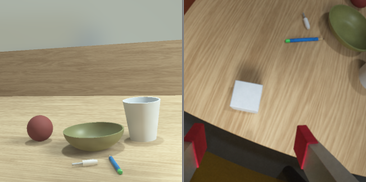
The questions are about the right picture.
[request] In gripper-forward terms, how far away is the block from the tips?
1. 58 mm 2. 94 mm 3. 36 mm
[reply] 2
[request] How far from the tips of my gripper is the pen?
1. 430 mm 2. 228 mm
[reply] 2
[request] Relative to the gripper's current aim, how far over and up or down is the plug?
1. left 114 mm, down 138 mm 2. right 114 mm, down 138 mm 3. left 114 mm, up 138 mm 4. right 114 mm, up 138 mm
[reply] 4
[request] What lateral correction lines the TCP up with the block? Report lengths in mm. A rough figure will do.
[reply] left 6 mm
